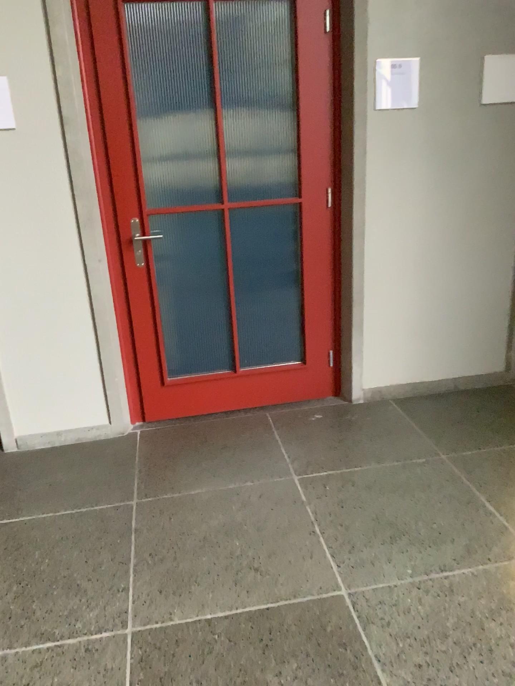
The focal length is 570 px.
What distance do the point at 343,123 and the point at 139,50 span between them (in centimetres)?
141

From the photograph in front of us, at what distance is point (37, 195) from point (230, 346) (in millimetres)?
1172

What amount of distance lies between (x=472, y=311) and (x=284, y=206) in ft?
3.94

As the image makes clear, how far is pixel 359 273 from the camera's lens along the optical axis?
116 inches

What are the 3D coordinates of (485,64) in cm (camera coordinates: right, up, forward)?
(110, 130, 273)

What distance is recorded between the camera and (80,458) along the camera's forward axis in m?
2.73

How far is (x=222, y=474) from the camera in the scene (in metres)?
2.54

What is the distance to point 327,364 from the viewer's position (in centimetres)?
314

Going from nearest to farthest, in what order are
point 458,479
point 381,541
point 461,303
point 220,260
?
point 381,541
point 458,479
point 220,260
point 461,303

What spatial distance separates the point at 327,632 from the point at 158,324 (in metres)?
1.66

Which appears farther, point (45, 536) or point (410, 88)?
point (410, 88)

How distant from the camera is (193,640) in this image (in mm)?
1703

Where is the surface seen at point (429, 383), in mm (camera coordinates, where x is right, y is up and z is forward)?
(975, -270, 3223)

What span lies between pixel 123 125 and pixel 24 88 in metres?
0.43

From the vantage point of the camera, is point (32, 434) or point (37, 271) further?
point (32, 434)

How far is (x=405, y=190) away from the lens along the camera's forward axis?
2857 mm

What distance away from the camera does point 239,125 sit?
2.70m

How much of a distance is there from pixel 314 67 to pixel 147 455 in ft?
6.49

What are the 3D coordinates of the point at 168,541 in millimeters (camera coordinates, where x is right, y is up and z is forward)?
(-325, -767, 2127)

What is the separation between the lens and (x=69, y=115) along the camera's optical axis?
98.1 inches

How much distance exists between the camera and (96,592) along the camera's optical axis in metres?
1.90

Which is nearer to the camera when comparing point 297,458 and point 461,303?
point 297,458

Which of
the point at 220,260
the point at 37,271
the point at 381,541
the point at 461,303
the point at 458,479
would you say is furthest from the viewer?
the point at 461,303
